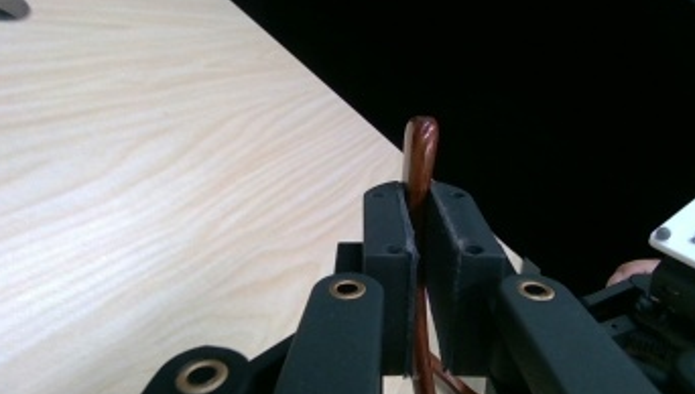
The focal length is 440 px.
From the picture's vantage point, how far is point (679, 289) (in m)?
0.226

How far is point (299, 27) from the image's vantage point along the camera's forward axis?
1.336 m

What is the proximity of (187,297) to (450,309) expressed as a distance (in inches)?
7.21

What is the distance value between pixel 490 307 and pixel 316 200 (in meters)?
0.268

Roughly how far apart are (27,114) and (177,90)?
10.6 cm

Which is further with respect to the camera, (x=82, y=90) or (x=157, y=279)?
(x=82, y=90)

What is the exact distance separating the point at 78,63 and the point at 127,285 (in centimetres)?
17.5

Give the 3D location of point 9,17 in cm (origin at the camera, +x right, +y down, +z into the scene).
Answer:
(-22.5, -12.0, 30.4)

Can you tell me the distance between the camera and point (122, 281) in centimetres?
21.8

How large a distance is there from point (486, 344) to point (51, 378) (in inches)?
6.95

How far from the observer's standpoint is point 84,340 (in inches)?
7.56

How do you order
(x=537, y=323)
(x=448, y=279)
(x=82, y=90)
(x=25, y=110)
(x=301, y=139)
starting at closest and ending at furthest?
(x=537, y=323), (x=448, y=279), (x=25, y=110), (x=82, y=90), (x=301, y=139)

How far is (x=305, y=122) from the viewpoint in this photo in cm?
40.5

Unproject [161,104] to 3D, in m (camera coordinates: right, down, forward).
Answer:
(-0.132, -0.066, 0.320)

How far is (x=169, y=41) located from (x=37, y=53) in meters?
0.110

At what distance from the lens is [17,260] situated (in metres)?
0.201

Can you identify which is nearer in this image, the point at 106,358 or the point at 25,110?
the point at 106,358

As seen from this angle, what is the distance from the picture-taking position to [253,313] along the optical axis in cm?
24.3

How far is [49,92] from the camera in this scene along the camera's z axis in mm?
275

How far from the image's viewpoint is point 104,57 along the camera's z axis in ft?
1.058

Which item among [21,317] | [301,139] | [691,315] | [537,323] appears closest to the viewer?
[537,323]

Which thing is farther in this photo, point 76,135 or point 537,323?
point 76,135

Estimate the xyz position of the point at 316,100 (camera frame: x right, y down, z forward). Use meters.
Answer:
(-0.031, -0.098, 0.447)
